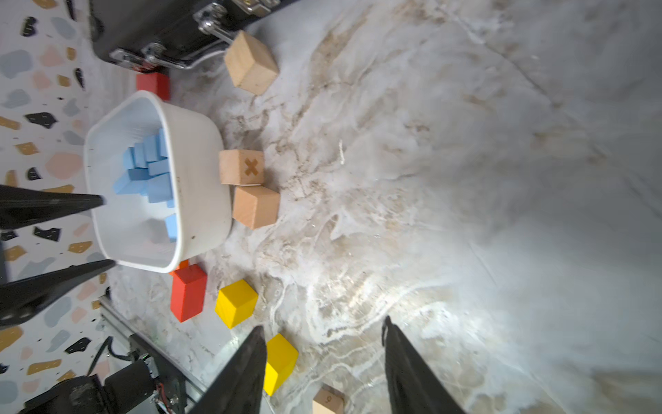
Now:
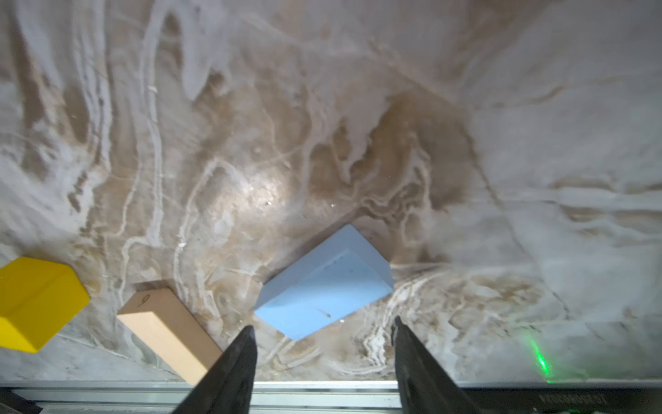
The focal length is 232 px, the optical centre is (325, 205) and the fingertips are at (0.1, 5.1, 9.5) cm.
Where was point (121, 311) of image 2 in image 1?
[314, 398]
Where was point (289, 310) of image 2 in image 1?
out of view
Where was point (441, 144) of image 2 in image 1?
out of view
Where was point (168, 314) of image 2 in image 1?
out of view
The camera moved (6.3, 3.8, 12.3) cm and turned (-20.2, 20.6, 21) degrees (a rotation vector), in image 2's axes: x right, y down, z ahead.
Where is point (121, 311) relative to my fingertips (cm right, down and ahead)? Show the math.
Match in image 1: (314, 398)
Lens distortion: small
Corrected for the turn = (314, 398) rotated by (20.2, -20.6, -21) degrees = (285, 299)
Shift in x = 285 − 121 = 164 px
Pixels from centre = 285 − 325 = -40 px
Depth = (focal length × move right − pixels from centre × move ahead) / shift = (232 × 6.3 − (-40) × 12.3) / 164 = (1461.6 − (-492)) / 164 = 1953.6 / 164 = 11.9 cm
Right of the camera ≈ -10.5 cm
Down from the camera ≈ 5.1 cm
From the fingertips = (right, down, depth) − fingertips = (-10.5, 5.1, 11.9) − (0.1, 5.1, 9.5) = (-10.6, 0.0, 2.4) cm
Between the fingers? no
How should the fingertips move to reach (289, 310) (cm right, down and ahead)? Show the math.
Match in image 1: out of view, so can't triangulate
Depth by eye ≈ 10.4 cm
Right of the camera ≈ -1.6 cm
Down from the camera ≈ 4.4 cm
From the fingertips = (right, down, depth) − fingertips = (-1.6, 4.4, 10.4) − (0.1, 5.1, 9.5) = (-1.7, -0.7, 0.9) cm
Between the fingers? maybe
